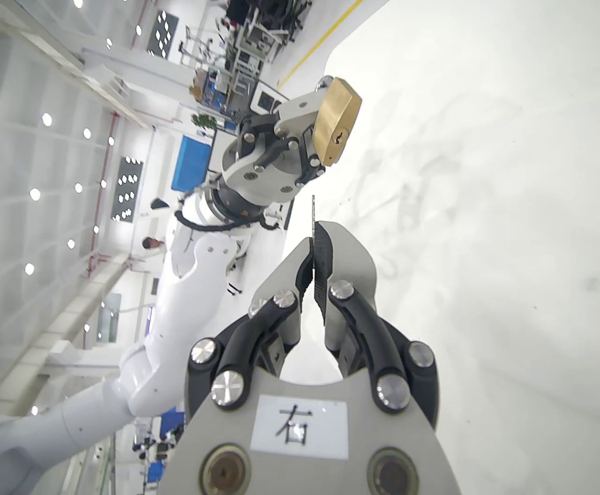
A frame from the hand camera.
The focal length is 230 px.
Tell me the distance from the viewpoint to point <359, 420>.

The camera is 6.5 centimeters from point <359, 420>.

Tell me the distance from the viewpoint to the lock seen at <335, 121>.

The camera is 16.0 centimeters from the lock seen at <335, 121>.

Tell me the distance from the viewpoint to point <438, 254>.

The camera is 24.8 centimeters from point <438, 254>.

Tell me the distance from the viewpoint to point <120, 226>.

The camera is 566.7 centimeters from point <120, 226>.

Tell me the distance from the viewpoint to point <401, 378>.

The camera is 7.1 centimeters from point <401, 378>.

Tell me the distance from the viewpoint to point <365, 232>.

The camera is 34.7 centimeters from point <365, 232>.

